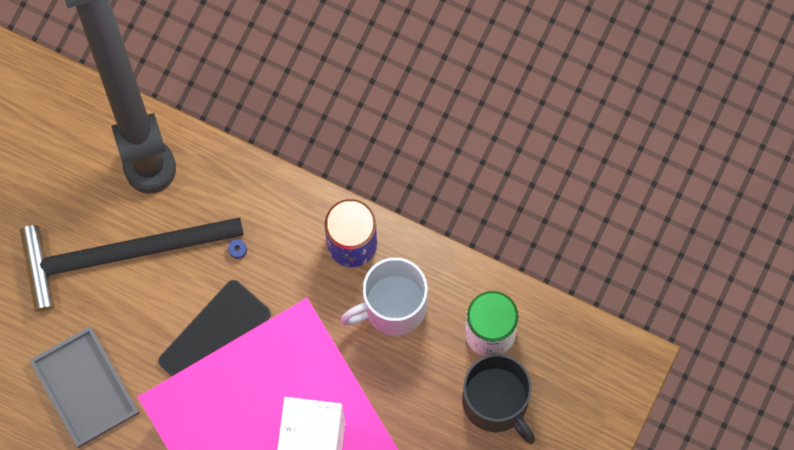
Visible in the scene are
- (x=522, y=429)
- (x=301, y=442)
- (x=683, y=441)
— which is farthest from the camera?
(x=683, y=441)

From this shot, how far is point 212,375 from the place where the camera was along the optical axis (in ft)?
11.219

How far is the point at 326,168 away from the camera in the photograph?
15.022ft

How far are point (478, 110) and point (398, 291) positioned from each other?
97.6 cm

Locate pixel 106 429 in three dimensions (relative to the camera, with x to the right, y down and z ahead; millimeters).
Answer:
(-377, 265, 3626)

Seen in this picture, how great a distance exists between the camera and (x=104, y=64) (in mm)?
3371

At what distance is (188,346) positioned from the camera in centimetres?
365.3

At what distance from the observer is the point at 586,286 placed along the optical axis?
4.534 metres

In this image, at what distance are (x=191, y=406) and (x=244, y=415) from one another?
6.6 centimetres

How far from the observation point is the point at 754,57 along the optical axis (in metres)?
4.615

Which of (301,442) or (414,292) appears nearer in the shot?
(301,442)

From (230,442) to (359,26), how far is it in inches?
53.96

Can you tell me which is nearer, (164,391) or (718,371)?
(164,391)

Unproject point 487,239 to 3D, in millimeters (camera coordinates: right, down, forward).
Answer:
(147, 24, 4551)

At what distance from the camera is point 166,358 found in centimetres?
365.0

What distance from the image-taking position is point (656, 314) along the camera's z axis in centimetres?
452.3

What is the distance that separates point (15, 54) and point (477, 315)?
2.401 ft
